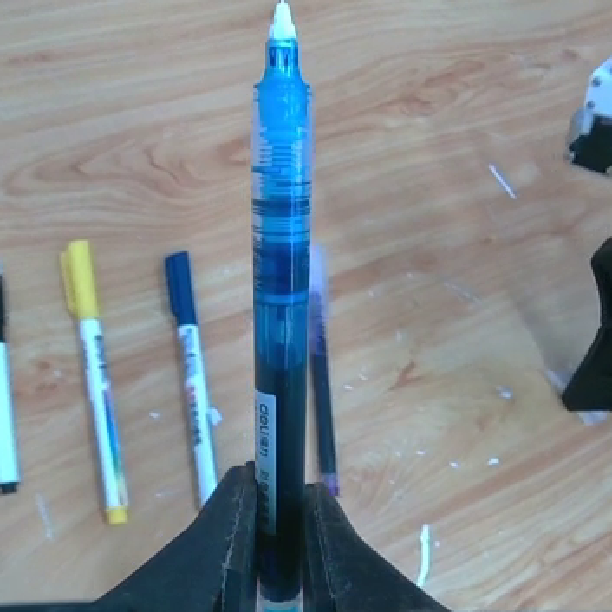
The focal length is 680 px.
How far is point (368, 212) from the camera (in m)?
0.404
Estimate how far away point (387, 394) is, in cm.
38.0
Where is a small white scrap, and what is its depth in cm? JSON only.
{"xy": [425, 529], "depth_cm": 36.8}
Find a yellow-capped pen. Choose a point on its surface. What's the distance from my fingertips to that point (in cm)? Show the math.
Where the fingertips would meet: pixel (281, 489), depth: about 14.9 cm
Yellow-capped pen: pixel (78, 278), depth: about 33.3 cm
Forward = object depth - fingertip depth = 33.3 - 14.9 = 18.4 cm
Right of the fingertips: about -10.1 cm
Down from the fingertips: about -8.1 cm
Total distance = sqrt(forward^2 + right^2 + down^2) = sqrt(18.4^2 + (-10.1)^2 + (-8.1)^2) = 22.5 cm
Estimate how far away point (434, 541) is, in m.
0.368
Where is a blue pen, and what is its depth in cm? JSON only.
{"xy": [279, 137], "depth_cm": 10.3}
